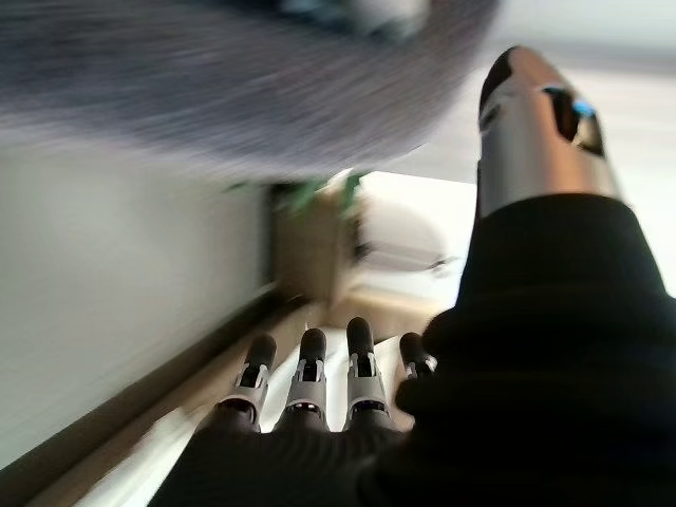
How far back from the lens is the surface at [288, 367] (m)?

Around 1.26 meters.

